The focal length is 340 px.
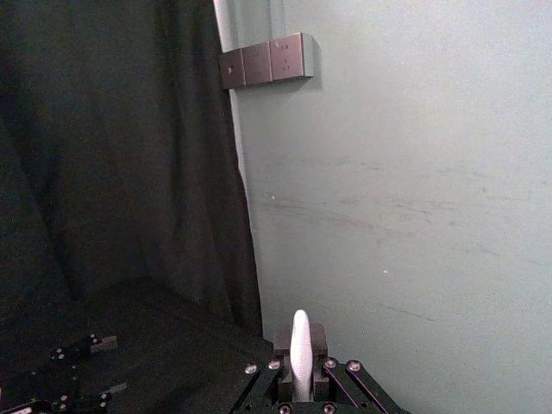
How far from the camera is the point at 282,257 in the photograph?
976mm

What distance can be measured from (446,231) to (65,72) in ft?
2.832

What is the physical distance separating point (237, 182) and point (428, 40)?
0.570 meters

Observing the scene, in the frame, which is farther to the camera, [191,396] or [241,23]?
[241,23]

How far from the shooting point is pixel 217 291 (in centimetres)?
104.2

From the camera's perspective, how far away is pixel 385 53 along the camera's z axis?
64.5 centimetres

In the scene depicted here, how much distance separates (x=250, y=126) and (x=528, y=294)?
71.4cm

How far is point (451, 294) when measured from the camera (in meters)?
0.689

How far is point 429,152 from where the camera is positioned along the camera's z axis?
643mm

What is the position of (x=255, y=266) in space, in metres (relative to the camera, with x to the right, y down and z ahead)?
(-0.060, 0.179, 1.041)

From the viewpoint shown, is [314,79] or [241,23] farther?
[241,23]

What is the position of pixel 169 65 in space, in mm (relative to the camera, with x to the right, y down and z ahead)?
(-265, -355, 846)

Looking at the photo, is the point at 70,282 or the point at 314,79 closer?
the point at 314,79

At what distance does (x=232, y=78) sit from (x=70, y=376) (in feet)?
2.336

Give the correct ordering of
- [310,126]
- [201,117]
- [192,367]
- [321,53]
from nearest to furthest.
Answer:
[192,367], [321,53], [310,126], [201,117]

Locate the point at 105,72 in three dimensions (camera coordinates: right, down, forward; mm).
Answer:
(-390, -310, 774)

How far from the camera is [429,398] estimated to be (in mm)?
789

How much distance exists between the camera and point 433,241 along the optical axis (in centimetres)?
68.4

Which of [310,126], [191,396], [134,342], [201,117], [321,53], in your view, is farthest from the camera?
[201,117]

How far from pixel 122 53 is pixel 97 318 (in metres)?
0.610

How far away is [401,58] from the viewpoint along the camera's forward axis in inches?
24.79

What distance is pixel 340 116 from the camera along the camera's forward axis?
74.2cm

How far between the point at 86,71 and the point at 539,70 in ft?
2.832
